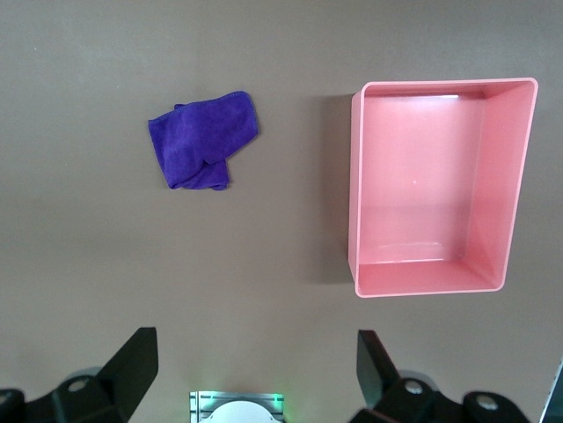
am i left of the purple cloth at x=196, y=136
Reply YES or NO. NO
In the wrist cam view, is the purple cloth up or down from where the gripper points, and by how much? The purple cloth is 0.135m up.
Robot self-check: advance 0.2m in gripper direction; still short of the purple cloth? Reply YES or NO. YES
